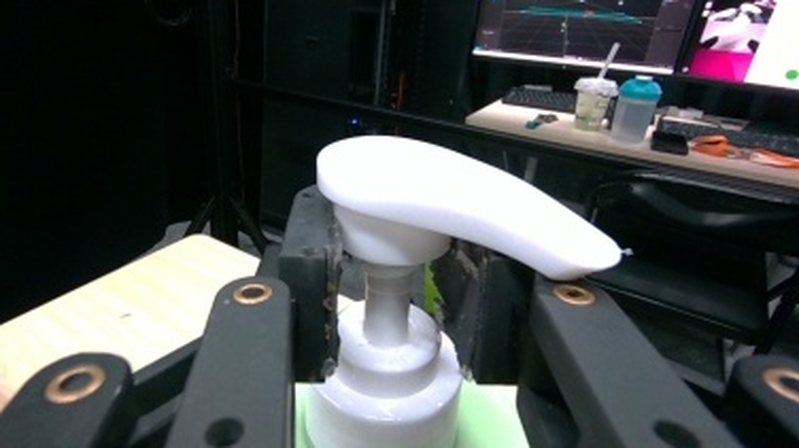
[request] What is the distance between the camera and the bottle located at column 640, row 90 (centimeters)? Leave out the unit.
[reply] 110.1
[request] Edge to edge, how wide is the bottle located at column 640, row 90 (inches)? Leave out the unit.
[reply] 3.2
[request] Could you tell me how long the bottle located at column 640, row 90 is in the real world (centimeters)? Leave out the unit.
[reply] 15.9
